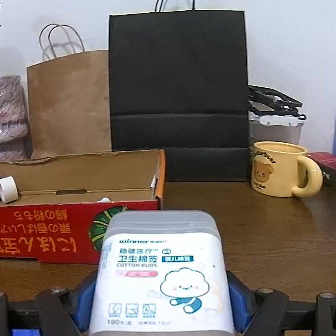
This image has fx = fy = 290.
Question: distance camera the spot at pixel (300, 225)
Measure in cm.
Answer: About 35.1 cm.

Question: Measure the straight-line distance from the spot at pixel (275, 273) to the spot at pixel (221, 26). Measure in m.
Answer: About 0.420 m.

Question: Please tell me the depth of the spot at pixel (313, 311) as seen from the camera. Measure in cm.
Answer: About 7.8 cm.

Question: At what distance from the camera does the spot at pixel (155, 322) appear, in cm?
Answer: About 9.0 cm.

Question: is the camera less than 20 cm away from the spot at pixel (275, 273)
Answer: No.

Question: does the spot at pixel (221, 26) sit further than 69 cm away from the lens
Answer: No.

